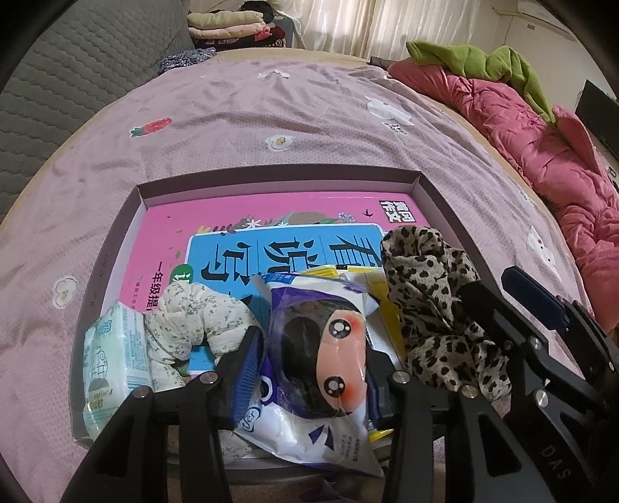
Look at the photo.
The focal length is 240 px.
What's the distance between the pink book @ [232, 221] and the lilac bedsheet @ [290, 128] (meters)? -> Roughly 0.179 meters in a straight line.
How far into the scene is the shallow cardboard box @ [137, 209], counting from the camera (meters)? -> Close to 0.182 meters.
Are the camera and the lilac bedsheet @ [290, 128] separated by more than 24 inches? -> nope
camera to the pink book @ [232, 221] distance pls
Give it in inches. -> I'd say 7.7 inches.
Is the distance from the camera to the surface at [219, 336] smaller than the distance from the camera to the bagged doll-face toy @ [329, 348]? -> nope
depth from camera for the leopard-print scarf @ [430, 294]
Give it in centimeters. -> Depth: 10.6 centimeters.
